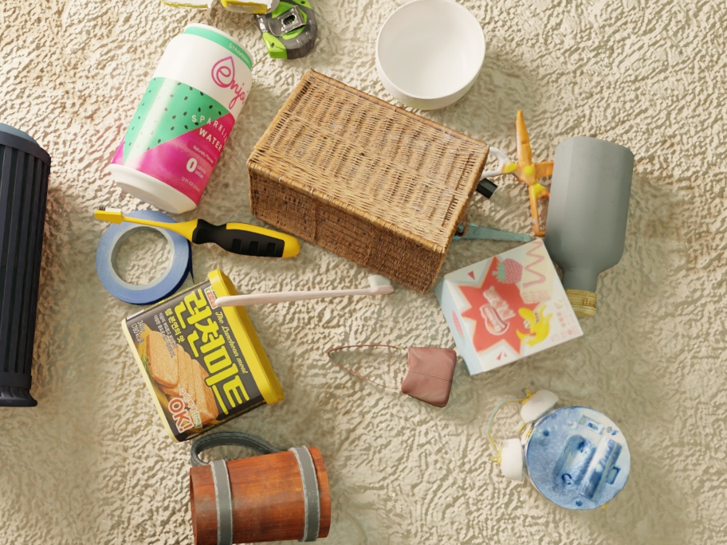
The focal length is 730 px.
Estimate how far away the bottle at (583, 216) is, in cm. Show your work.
Opposite edges: (598, 138), (577, 316)
Physical size ≈ 16.7 cm
Size in the image = √((598 - 577)² + (316 - 138)²) = 179 px
Depth = focal length × physical size / size in the image = 730 × 16.7 / 179 = 68.1 cm
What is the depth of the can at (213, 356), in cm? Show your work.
Opposite edges: (173, 295), (231, 419)
Physical size ≈ 12.7 cm
Size in the image = √((231 - 173)² + (419 - 295)²) = 137 px
Depth = focal length × physical size / size in the image = 730 × 12.7 / 137 = 67.7 cm
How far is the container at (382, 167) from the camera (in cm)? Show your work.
Opposite edges: (263, 133), (460, 221)
Physical size ≈ 19.5 cm
Size in the image = √((460 - 263)² + (221 - 133)²) = 216 px
Depth = focal length × physical size / size in the image = 730 × 19.5 / 216 = 65.9 cm
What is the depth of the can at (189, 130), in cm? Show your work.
Opposite edges: (227, 33), (146, 202)
Physical size ≈ 18.0 cm
Size in the image = √((227 - 146)² + (202 - 33)²) = 187 px
Depth = focal length × physical size / size in the image = 730 × 18.0 / 187 = 70.3 cm
